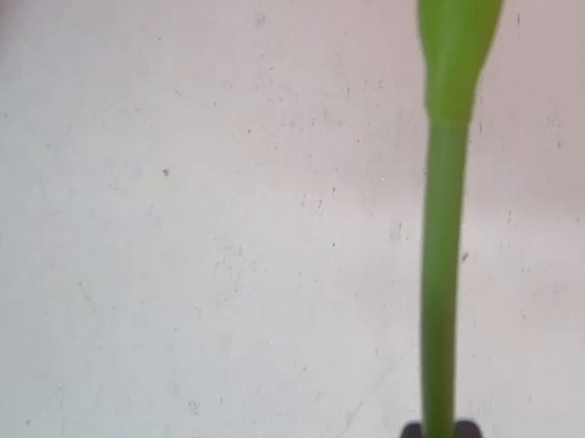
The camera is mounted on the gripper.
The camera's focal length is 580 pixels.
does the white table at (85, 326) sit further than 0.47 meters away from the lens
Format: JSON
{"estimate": false}
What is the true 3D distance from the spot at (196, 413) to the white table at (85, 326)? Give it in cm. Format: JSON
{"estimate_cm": 4.5}
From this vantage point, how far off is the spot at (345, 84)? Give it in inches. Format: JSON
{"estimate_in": 8.3}
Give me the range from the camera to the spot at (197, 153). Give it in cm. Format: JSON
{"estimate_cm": 21.6}
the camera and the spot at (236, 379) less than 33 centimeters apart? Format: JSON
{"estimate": true}
